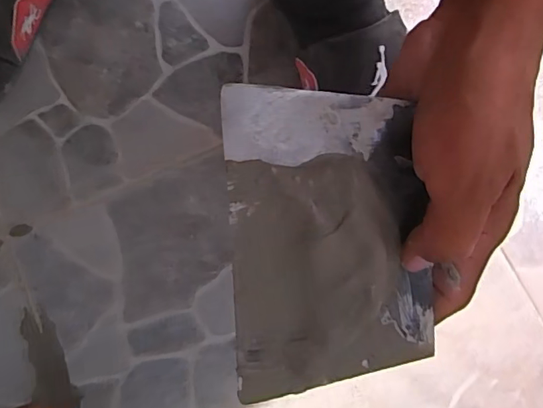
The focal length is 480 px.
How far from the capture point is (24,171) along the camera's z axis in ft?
1.499

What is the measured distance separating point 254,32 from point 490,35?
12.92 inches

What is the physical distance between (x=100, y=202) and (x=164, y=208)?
6.0 centimetres

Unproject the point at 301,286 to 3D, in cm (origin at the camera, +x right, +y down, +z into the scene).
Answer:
(1.3, 3.6, 21.6)

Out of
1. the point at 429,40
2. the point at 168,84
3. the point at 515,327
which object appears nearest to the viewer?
the point at 429,40

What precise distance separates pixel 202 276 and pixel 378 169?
0.849 ft

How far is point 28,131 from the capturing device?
18.37 inches

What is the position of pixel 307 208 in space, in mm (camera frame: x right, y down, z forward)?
(16, 2, 209)

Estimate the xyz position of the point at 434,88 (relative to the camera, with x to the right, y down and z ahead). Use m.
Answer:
(0.067, -0.048, 0.194)

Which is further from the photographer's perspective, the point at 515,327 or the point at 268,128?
the point at 515,327

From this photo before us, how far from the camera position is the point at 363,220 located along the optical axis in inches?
8.14

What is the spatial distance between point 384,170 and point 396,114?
2.6 centimetres

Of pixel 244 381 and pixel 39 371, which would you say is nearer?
pixel 244 381

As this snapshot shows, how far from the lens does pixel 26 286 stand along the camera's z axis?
43.9cm

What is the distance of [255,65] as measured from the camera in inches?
18.48

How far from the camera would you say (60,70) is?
0.470m

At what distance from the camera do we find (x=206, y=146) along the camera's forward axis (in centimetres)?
46.1

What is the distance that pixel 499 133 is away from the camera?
18.1 centimetres

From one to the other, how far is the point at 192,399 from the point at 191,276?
101 mm

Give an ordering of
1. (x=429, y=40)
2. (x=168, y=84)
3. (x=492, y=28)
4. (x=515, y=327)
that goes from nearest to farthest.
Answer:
(x=492, y=28) < (x=429, y=40) < (x=515, y=327) < (x=168, y=84)

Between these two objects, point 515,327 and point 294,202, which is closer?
point 294,202

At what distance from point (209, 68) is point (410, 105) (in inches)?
11.90

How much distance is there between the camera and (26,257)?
443 millimetres
